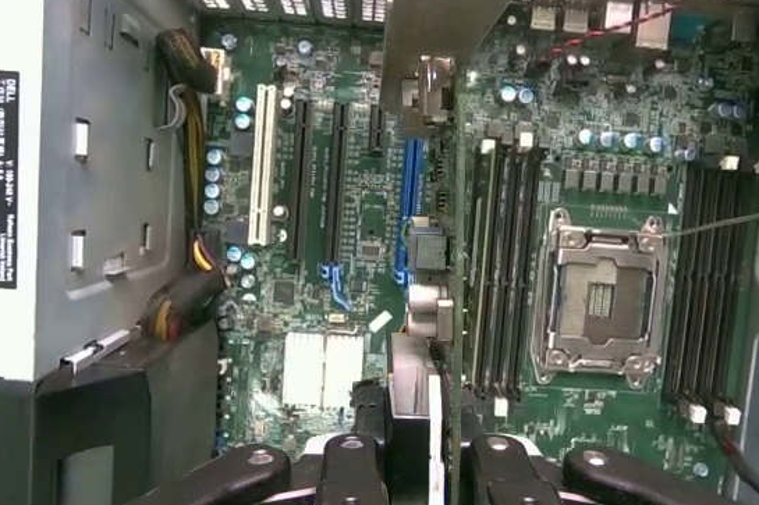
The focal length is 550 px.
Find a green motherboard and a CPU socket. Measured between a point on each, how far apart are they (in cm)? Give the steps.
Green motherboard: pixel (616, 117), depth ≈ 31.1 cm
CPU socket: pixel (600, 277), depth ≈ 31.5 cm
Gap in the image plane ≈ 9.2 cm
Depth gap = 31.5 - 31.1 = 0.4 cm
Total distance = √(gap in the image plane² + depth gap²) = √(9.2² + 0.4²) = 9.2 cm
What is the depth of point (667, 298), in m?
0.320
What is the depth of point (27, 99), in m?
0.160
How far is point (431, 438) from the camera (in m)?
0.117
